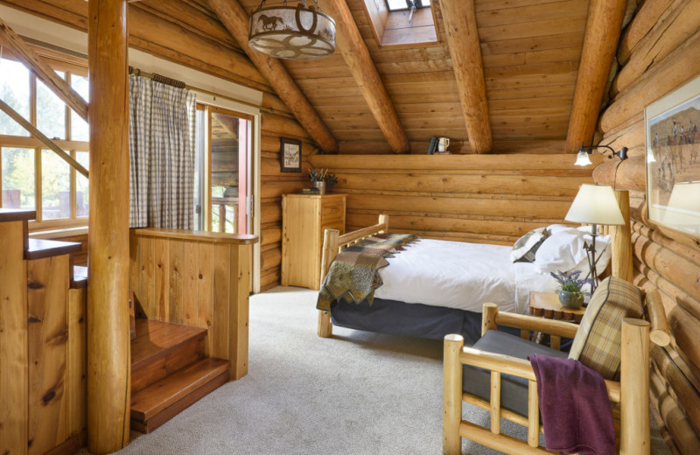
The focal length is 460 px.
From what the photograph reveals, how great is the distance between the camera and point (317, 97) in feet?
18.2

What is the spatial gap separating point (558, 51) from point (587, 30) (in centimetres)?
45

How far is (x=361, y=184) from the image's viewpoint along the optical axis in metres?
6.21

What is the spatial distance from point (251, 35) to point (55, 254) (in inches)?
57.6

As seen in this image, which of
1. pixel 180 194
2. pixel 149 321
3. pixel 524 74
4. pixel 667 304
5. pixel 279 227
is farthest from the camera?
pixel 279 227

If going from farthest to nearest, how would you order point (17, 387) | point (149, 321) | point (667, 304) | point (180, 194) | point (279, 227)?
point (279, 227) → point (180, 194) → point (149, 321) → point (667, 304) → point (17, 387)

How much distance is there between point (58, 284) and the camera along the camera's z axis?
2.15m

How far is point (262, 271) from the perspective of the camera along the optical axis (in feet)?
17.6

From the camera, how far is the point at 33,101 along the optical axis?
2883 millimetres

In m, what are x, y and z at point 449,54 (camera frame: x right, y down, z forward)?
(0.97, -1.70, 4.55)

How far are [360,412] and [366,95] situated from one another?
3.31m

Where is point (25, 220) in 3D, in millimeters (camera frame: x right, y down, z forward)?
(-1385, -28, 1982)

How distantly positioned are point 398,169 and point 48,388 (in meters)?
4.58

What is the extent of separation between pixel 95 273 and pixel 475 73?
352 cm

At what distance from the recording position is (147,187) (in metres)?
3.53

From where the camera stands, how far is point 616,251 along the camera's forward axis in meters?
2.98

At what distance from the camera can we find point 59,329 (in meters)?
2.16

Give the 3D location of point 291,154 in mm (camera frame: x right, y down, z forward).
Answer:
(-728, -915, 5809)

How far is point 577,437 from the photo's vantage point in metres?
1.83

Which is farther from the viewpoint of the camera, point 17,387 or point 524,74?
point 524,74

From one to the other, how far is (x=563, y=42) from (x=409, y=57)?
4.64 feet

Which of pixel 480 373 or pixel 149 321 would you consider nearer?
pixel 480 373

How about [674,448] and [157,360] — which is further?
[157,360]
